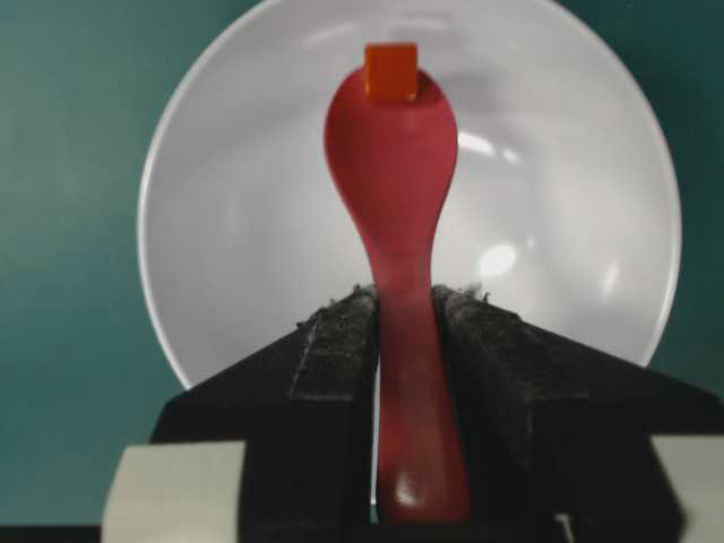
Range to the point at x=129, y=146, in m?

The point at x=129, y=146 sits 0.295 m from the camera.

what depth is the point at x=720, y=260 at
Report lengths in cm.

From the viewpoint of this photo, the point at x=720, y=260 is 27.0 cm away.

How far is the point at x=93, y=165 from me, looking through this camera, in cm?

The depth of the point at x=93, y=165 is 29.7 cm.

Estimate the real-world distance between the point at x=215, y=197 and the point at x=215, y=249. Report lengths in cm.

The distance of the point at x=215, y=197 from the point at x=215, y=249 is about 1.7 cm.

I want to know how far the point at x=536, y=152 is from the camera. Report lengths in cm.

Relative to the camera, the point at x=536, y=152 sits at a depth of 25.2 cm.

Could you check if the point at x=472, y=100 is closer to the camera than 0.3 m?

Yes

